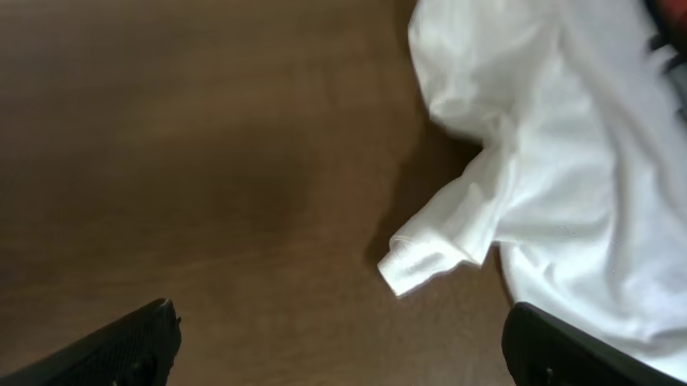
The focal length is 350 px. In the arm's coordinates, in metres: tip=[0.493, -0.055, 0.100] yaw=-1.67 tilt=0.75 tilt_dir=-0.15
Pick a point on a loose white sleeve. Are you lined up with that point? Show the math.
Loose white sleeve: at (440, 241)
Spot straight below the gripper: (331, 312)
Error right in the image ≈ 0.058 m
Error up in the image ≈ 0.037 m
Image right, in the arm's axes = (cos(yaw), sin(yaw)) = (cos(-1.67), sin(-1.67)) = (-0.099, -0.995)
Image up, in the arm's axes = (-sin(yaw), cos(yaw)) = (0.995, -0.099)
Move = error right × image right + error up × image up = 0.058 × (-0.099, -0.995) + 0.037 × (0.995, -0.099) = (0.031, -0.061) m
Goal = tip + move = (0.493, -0.055) + (0.031, -0.061) = (0.524, -0.116) m
Distance to move = √(0.031² + (-0.061)²) = 0.068 m
Lined up (within 0.02 m)? 0.068 ≥ 0.02, so no
